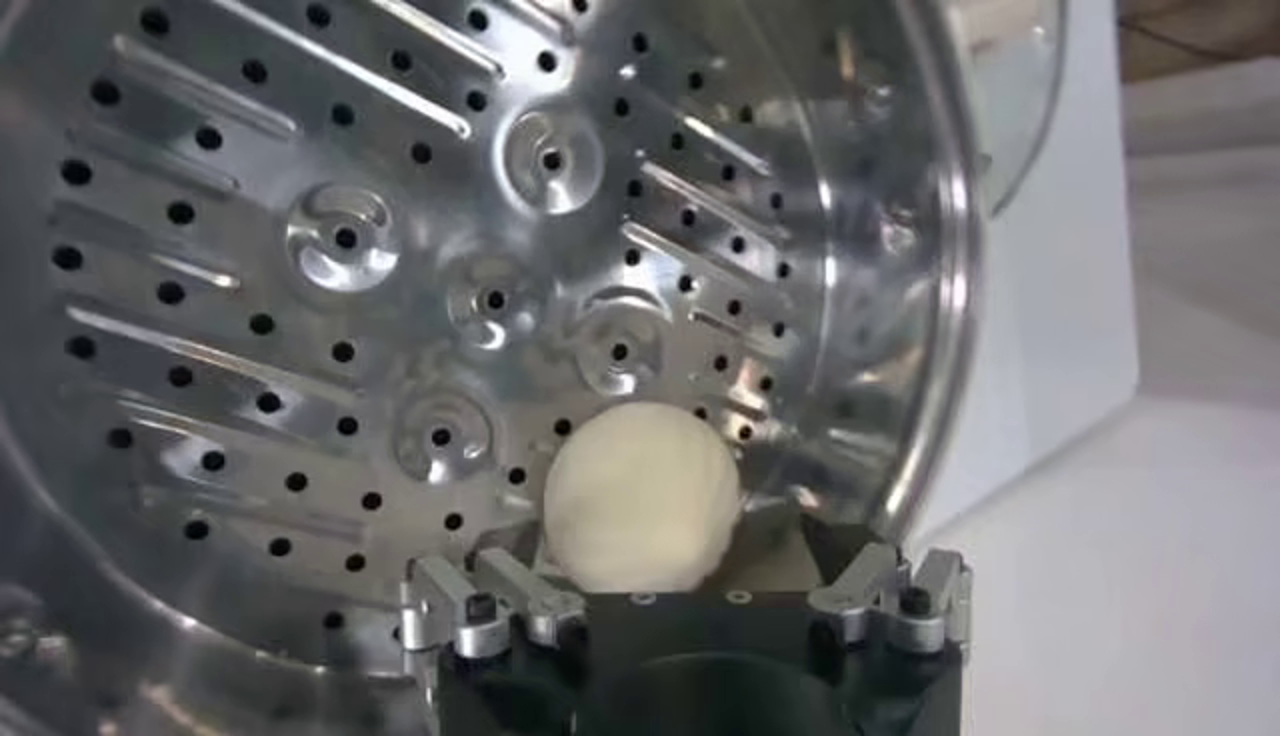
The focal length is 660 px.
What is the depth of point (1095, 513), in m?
0.532
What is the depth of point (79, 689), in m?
0.178
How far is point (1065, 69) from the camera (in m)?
0.510
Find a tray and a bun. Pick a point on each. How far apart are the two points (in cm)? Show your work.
Tray: pixel (303, 303), depth ≈ 20.7 cm
Bun: pixel (641, 501), depth ≈ 24.3 cm
Offset across the image ≈ 12.7 cm
Depth offset = 24.3 - 20.7 = 3.6 cm
Total distance = sqrt(offset across the image^2 + depth offset^2) = sqrt(12.7^2 + 3.6^2) = 13.2 cm
